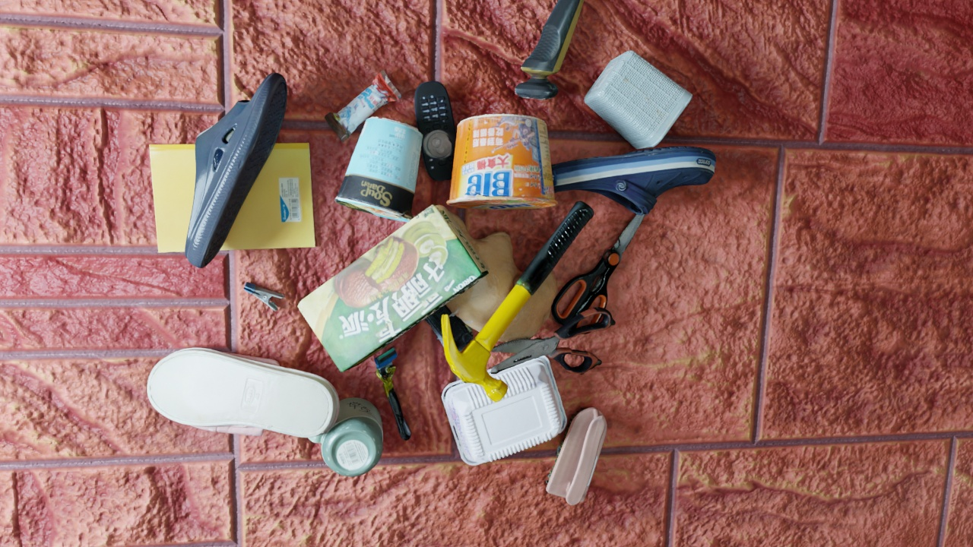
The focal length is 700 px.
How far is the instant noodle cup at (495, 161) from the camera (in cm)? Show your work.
Edges: (452, 163), (551, 163)
Real span ≈ 13.3 cm
Span in the image = 551 - 452 = 99 px
Depth = focal length · real span / span in the image = 700 · 13.3 / 99 = 94.0 cm
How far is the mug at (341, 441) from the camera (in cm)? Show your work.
Edges: (375, 407), (327, 466)
Real span ≈ 10.6 cm
Span in the image = √((375 - 327)² + (466 - 407)²) = 76 px
Depth = focal length · real span / span in the image = 700 · 10.6 / 76 = 97.6 cm
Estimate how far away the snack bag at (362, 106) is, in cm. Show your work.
Edges: (332, 129), (392, 83)
Real span ≈ 10.3 cm
Span in the image = √((392 - 332)² + (129 - 83)²) = 76 px
Depth = focal length · real span / span in the image = 700 · 10.3 / 76 = 94.9 cm
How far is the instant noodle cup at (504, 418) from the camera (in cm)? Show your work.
Edges: (450, 428), (559, 395)
Real span ≈ 17.0 cm
Span in the image = √((559 - 450)² + (428 - 395)²) = 114 px
Depth = focal length · real span / span in the image = 700 · 17.0 / 114 = 104.4 cm
